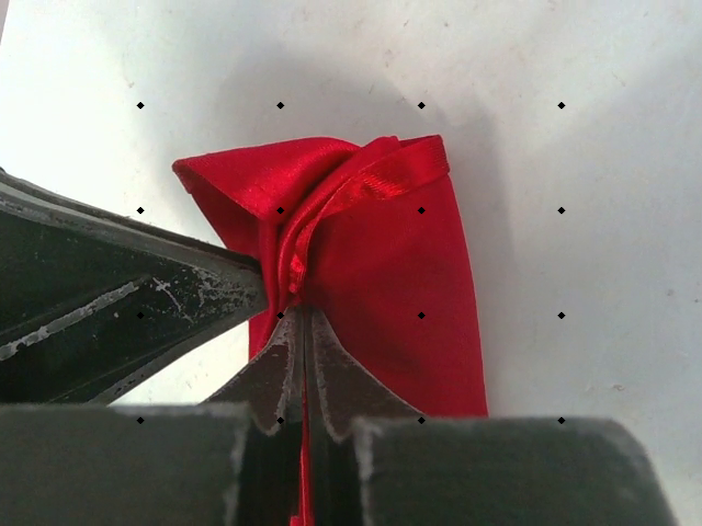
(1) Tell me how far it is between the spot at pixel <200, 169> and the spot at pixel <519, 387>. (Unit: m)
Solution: I get 0.103 m.
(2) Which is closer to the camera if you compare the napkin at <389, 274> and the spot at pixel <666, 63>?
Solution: The closer one is the spot at pixel <666, 63>.
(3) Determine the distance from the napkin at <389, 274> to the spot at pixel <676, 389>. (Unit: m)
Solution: Close to 0.065 m.
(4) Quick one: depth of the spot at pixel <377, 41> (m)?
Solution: The camera is 0.131 m from the spot at pixel <377, 41>.
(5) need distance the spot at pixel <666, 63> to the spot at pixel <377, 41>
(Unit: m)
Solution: Roughly 0.067 m.
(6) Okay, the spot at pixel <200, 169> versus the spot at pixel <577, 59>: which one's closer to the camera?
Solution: The closer one is the spot at pixel <577, 59>.
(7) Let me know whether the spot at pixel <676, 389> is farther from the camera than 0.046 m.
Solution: Yep
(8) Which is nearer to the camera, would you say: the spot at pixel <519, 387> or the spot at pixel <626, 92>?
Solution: The nearer one is the spot at pixel <626, 92>.
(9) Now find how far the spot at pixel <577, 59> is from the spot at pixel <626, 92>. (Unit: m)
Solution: Around 0.012 m.
